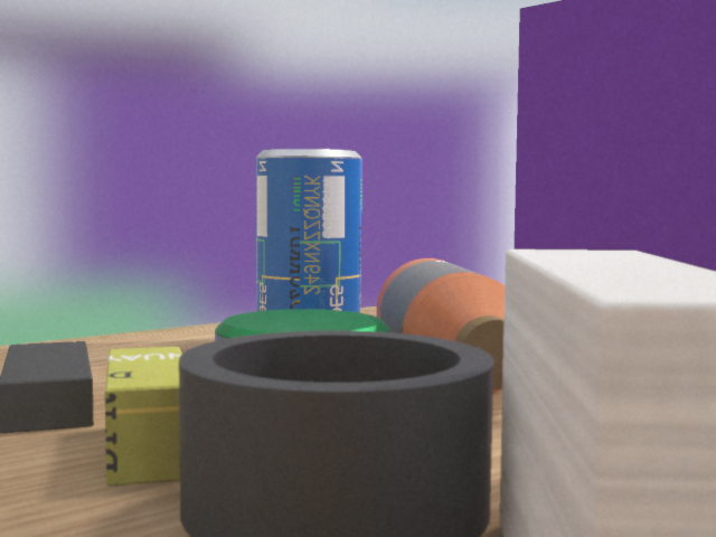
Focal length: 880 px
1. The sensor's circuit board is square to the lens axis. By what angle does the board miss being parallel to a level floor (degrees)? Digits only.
85
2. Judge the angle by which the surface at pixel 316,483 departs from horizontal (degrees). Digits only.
90
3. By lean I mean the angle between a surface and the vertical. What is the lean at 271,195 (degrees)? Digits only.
0
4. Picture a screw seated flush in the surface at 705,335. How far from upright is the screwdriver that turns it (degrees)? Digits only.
90
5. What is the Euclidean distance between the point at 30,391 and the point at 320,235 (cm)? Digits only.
21.2
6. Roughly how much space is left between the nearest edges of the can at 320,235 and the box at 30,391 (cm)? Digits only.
12.2
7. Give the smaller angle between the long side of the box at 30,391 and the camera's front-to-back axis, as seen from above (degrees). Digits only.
19
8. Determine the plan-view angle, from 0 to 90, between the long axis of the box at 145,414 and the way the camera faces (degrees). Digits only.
15
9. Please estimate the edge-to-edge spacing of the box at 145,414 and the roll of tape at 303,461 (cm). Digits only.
0.6
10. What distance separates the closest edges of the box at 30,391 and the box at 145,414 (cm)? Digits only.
0.7
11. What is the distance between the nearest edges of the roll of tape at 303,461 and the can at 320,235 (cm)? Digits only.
20.6
